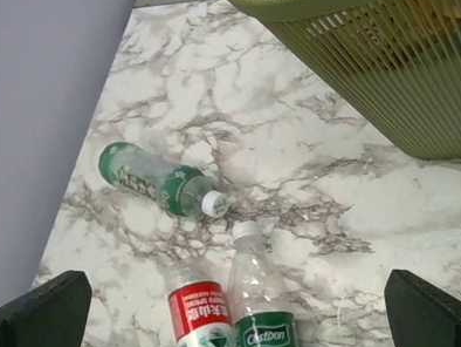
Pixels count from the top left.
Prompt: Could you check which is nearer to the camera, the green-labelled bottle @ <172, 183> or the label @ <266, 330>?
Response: the label

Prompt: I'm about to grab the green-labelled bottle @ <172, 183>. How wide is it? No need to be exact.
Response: about 5cm

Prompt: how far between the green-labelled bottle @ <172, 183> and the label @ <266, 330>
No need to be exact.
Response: about 22cm

